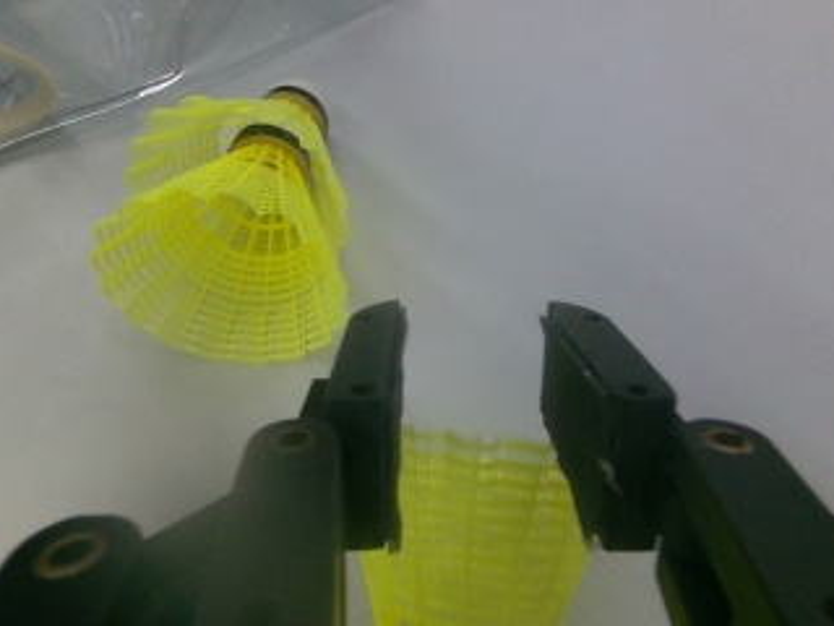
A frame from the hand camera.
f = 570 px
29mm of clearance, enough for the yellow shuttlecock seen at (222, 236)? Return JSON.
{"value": false}
